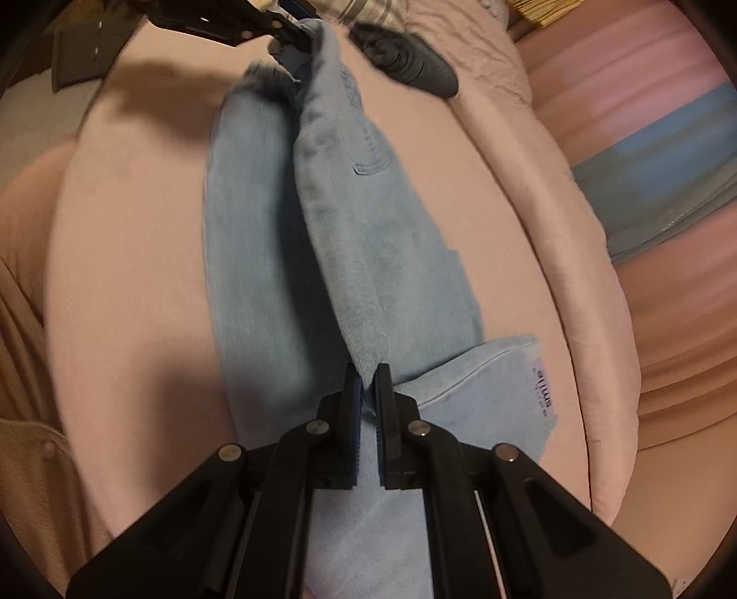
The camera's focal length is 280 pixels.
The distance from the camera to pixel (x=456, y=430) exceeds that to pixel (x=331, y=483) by three inches.
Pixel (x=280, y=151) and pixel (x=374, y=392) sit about six inches from each other.
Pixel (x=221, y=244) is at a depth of five inches.
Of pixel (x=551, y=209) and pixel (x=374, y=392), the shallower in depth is pixel (x=374, y=392).
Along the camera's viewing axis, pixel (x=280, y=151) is six inches out.
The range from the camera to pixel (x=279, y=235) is five inches.
